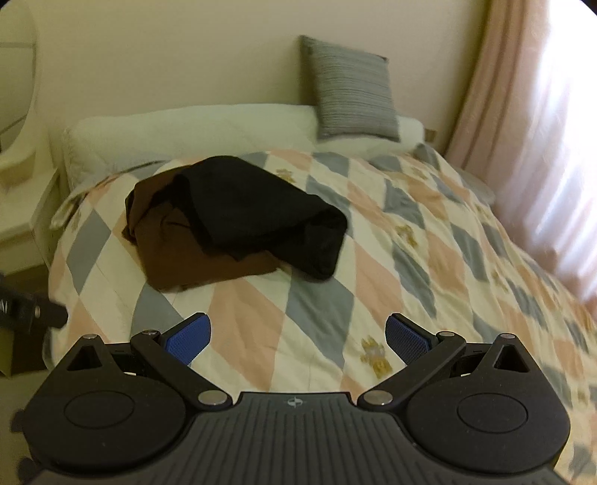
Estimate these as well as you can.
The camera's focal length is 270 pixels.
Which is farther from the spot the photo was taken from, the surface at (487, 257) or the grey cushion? The farther one is the grey cushion.
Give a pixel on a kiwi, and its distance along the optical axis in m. I don't see any kiwi in this image.
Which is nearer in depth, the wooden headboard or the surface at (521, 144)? There isn't a wooden headboard in this view.
